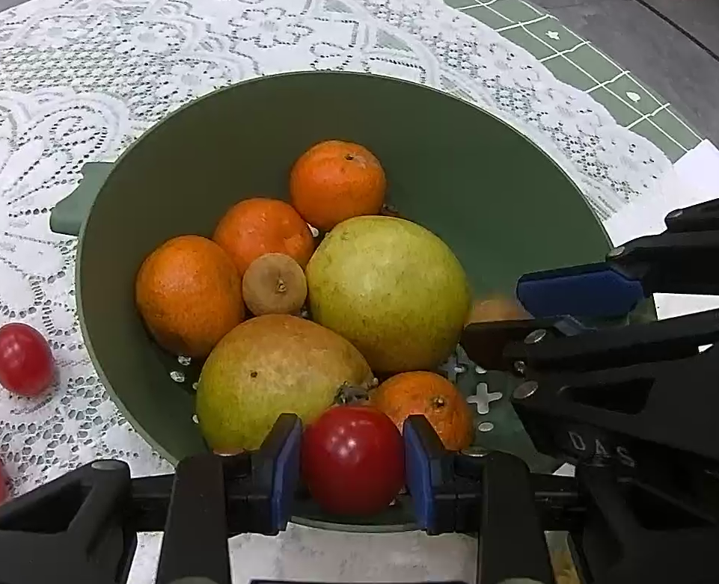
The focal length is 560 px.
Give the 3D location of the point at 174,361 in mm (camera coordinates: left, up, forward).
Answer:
(74, -28, 215)

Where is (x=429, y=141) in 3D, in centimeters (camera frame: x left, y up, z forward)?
(-3.4, 7.2, 26.1)

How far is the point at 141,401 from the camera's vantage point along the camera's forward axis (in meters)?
0.16

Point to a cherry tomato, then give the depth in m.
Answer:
[354, 460], 0.140 m

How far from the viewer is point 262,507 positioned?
0.337ft

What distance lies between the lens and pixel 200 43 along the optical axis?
0.39 m

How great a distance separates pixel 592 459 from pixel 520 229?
0.15 meters

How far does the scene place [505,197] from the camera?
253 millimetres

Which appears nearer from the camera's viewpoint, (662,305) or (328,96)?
(328,96)

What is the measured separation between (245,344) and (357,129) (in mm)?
127

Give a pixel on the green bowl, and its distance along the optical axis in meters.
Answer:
(176, 149), 0.216 meters

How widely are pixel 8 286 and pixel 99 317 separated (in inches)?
4.93

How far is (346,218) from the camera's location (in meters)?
0.25

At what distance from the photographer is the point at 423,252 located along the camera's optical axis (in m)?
0.22

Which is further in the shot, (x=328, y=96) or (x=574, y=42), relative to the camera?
(x=574, y=42)

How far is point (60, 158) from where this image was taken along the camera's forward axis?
0.30 m

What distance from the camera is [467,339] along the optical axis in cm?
19.8

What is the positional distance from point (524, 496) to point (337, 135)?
0.21 m

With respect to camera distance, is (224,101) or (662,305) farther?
(662,305)
